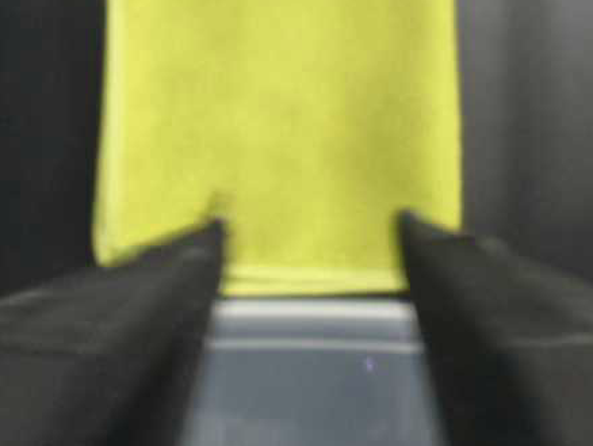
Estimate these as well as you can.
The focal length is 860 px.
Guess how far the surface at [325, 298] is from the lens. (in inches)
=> 14.0 in, roughly.
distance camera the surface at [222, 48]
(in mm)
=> About 368 mm.
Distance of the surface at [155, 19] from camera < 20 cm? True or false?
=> False
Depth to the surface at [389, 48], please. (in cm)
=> I'd say 36.6 cm.
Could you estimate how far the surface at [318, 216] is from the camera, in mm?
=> It's about 358 mm away.
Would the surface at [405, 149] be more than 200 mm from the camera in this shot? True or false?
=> True
